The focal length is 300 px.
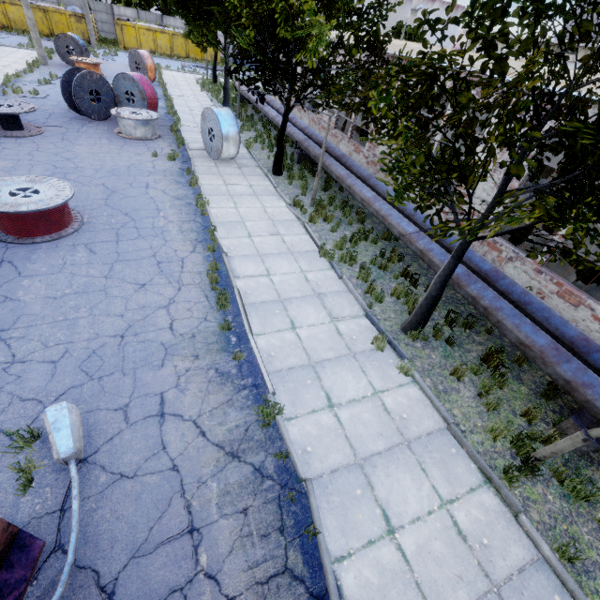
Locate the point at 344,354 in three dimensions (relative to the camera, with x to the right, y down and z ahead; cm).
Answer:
(97, 120, 657)

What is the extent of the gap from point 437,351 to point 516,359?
1.93 m

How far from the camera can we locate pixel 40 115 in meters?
14.5

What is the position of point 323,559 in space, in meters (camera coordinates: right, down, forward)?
(0.31, 3.31, 3.83)

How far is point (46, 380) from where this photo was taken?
5066mm

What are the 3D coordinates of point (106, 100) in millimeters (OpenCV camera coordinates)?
(-9806, -10091, 15195)

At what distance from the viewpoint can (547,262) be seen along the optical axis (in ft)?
28.7

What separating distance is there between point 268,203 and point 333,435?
8901 millimetres

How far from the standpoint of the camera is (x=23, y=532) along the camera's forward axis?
355 cm

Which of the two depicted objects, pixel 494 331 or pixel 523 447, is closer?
pixel 523 447

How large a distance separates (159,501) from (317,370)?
3313 mm

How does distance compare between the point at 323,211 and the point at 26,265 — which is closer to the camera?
the point at 26,265

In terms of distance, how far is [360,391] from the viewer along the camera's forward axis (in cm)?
594

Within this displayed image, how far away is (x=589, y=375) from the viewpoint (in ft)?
18.0

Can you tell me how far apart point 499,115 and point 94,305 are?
7754 mm

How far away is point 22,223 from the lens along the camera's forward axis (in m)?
7.36

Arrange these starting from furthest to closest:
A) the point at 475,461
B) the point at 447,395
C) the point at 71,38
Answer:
the point at 71,38, the point at 447,395, the point at 475,461

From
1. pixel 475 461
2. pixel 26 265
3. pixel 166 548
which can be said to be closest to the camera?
pixel 166 548

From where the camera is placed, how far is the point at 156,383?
210 inches

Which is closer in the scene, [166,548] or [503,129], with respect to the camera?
[503,129]

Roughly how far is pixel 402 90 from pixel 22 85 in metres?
24.9

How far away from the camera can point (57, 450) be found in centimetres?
403

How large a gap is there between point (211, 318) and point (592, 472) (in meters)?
7.92
